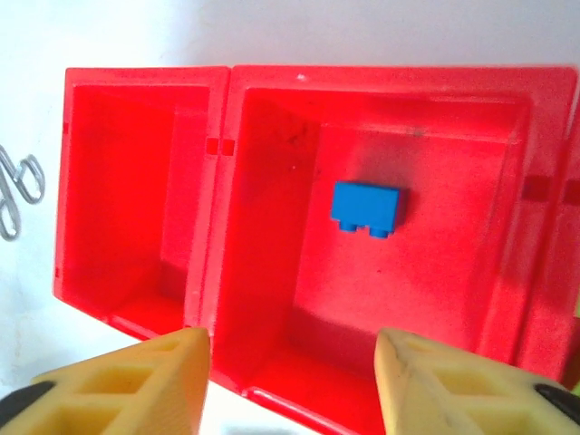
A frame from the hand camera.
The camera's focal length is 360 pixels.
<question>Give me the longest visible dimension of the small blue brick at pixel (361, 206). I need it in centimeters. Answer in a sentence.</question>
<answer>Based on the photo, the length of the small blue brick at pixel (361, 206) is estimated at 3.3 cm.</answer>
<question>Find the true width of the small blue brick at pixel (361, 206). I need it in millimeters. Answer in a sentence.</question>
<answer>From the image, the width of the small blue brick at pixel (361, 206) is estimated at 21 mm.</answer>
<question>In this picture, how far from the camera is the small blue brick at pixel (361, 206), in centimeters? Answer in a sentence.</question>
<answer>Seen from the camera, the small blue brick at pixel (361, 206) lies at a depth of 17.9 cm.</answer>
